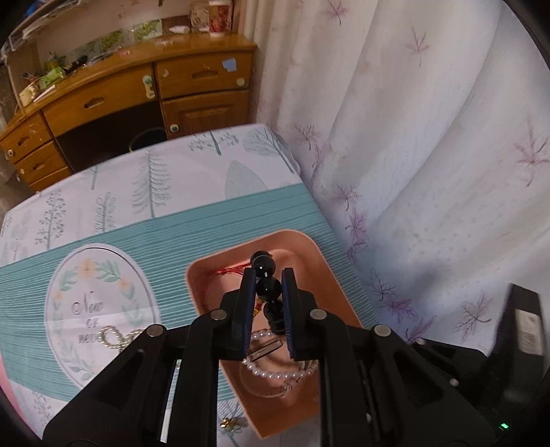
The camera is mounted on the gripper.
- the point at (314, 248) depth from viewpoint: 20.8 centimeters
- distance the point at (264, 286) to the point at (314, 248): 10.2 centimeters
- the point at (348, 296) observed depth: 22.6 centimeters
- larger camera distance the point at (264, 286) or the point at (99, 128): the point at (99, 128)
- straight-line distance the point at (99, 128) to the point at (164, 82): 31.7 centimeters
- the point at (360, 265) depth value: 38.1 centimeters
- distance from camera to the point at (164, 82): 54.8 centimeters
